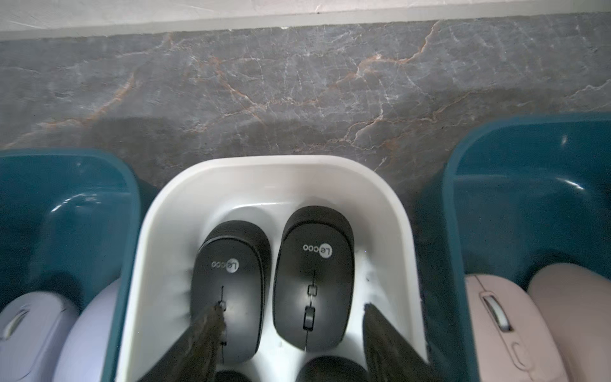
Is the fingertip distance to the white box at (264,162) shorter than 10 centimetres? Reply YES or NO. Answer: YES.
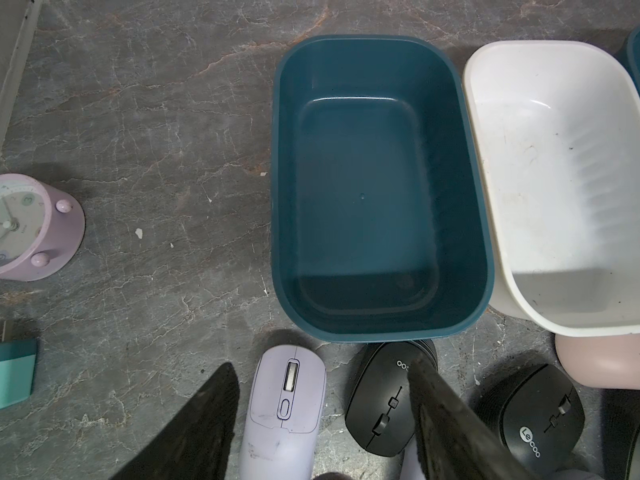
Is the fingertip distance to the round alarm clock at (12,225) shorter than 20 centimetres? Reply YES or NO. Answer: NO.
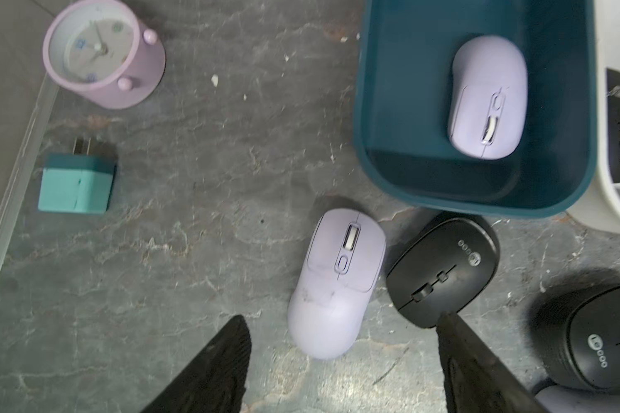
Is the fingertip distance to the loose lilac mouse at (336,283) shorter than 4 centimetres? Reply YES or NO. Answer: NO.
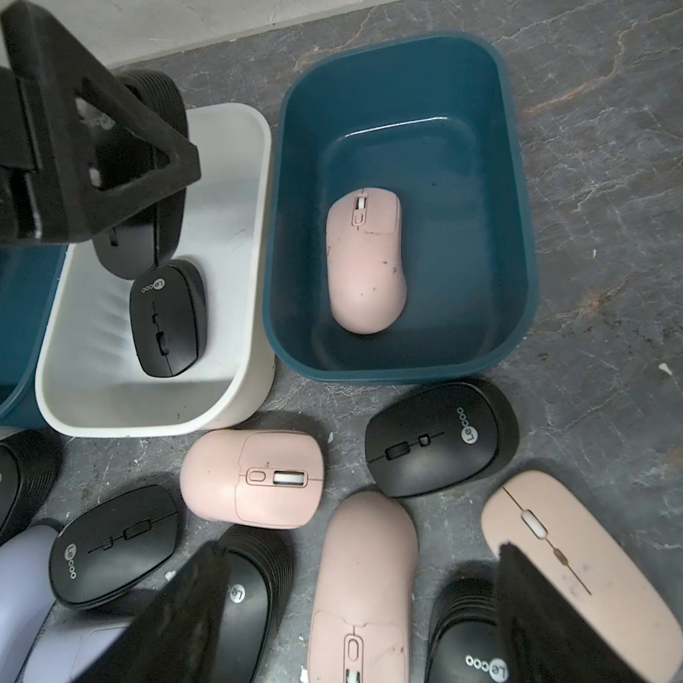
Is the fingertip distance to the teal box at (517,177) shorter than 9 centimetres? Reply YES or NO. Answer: NO.
